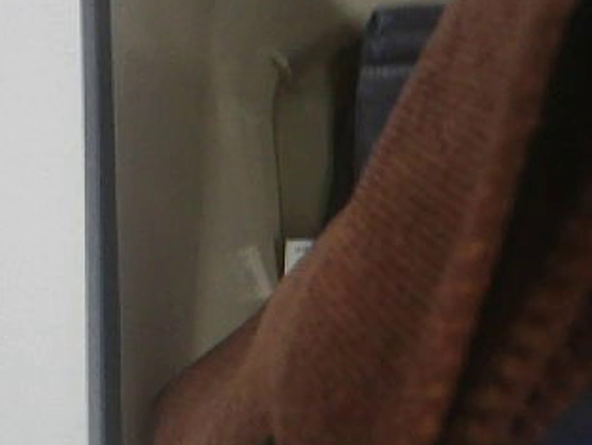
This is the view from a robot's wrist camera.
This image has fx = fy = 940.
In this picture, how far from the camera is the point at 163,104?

Around 29.2 cm.

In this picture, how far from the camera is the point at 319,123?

Around 46.0 cm.

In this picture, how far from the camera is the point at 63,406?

Around 44.6 cm.

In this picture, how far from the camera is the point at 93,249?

Around 23.6 cm.

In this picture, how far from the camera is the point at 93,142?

Around 24.4 cm.

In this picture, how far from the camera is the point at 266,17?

Around 40.7 cm.

